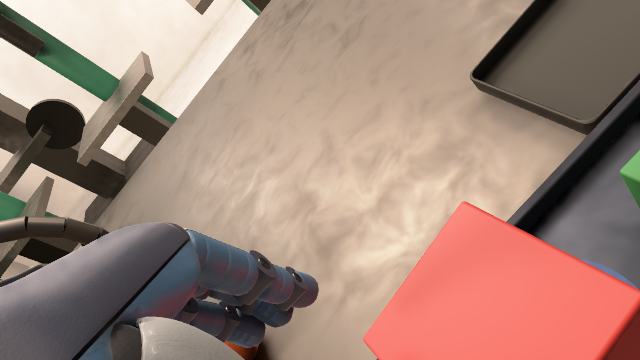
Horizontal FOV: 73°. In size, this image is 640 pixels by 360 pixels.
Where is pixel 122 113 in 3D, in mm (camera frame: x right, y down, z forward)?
(-1020, -343, 2248)

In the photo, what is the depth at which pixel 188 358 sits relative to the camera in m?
0.07

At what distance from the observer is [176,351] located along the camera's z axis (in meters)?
0.07

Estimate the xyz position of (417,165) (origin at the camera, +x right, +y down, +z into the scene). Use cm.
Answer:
(9.9, -1.5, 44.4)

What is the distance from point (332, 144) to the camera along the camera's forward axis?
568 millimetres

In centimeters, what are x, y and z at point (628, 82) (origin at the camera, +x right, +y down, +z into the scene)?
(22.0, -7.0, 31.1)

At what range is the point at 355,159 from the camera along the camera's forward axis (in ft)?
1.70

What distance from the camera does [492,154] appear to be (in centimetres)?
38.7

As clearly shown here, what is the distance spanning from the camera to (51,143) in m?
3.08

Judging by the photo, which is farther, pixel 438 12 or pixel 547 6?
pixel 438 12

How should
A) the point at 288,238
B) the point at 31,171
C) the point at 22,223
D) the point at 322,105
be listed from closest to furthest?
the point at 22,223, the point at 288,238, the point at 322,105, the point at 31,171

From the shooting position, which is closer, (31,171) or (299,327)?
(299,327)

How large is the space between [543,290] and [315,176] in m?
0.41

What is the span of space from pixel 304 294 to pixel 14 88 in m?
5.36

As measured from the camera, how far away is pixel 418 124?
1.554 ft

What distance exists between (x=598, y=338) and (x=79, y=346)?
0.481 ft

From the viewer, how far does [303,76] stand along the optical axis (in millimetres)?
726

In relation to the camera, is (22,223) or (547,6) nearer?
(22,223)

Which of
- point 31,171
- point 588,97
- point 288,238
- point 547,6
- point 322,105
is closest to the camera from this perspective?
point 588,97

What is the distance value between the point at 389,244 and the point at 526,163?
141 mm

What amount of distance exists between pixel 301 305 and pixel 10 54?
5.28 meters

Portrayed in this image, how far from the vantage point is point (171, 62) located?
16.005 ft
